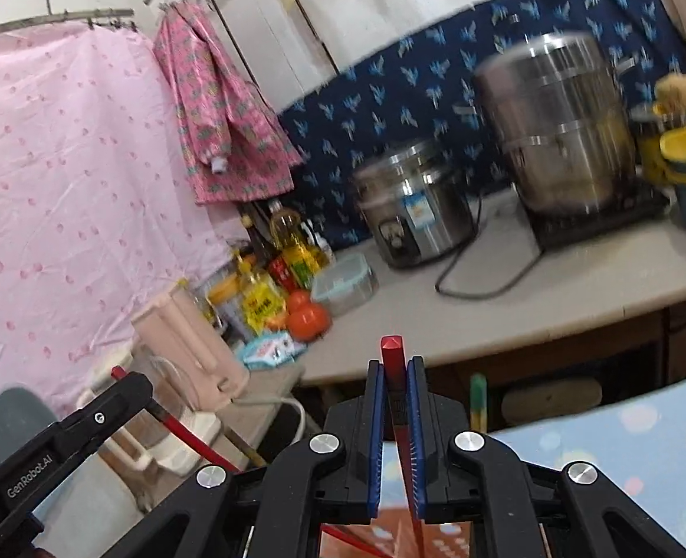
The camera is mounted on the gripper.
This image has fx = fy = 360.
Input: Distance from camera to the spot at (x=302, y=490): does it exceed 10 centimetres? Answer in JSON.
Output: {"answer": false}
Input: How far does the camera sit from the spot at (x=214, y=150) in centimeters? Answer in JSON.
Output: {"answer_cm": 93.7}
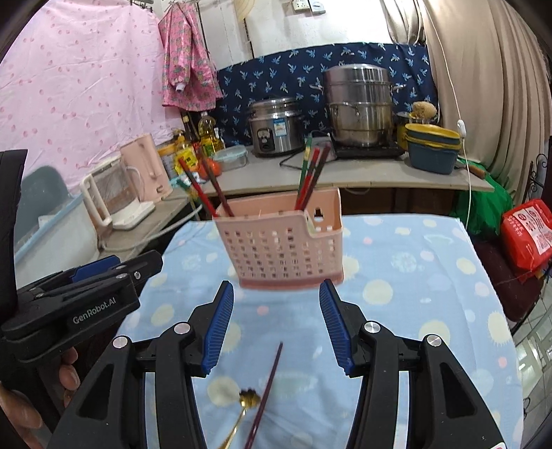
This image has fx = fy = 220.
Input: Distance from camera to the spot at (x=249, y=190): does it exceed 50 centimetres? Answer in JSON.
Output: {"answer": true}
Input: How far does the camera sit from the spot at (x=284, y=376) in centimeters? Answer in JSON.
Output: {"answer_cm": 23.0}
